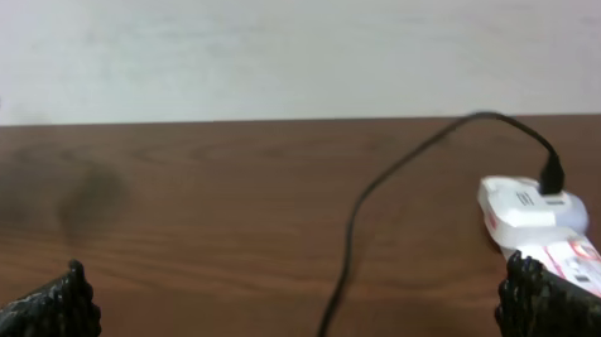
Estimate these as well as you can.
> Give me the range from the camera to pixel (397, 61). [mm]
578
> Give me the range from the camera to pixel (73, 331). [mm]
81
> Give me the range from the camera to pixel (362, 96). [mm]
610
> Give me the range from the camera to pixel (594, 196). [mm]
418
